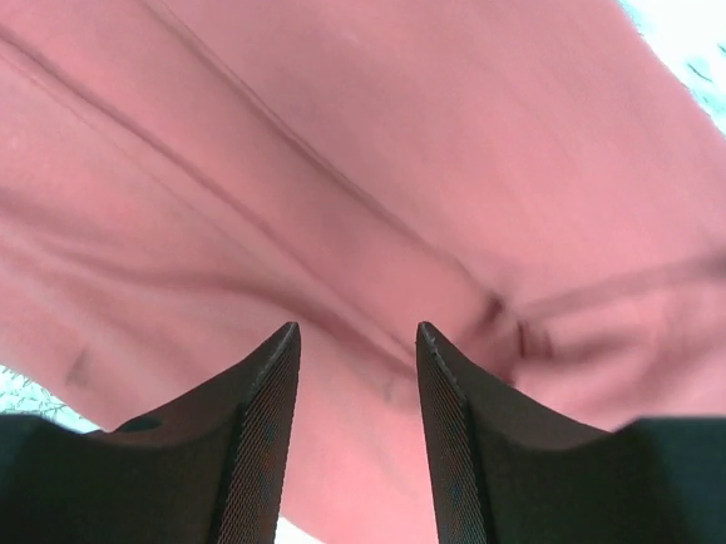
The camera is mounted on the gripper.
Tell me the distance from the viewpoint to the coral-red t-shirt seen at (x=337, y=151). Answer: 7.2 inches
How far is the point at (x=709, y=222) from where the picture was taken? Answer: 8.3 inches
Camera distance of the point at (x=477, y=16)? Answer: 6.8 inches
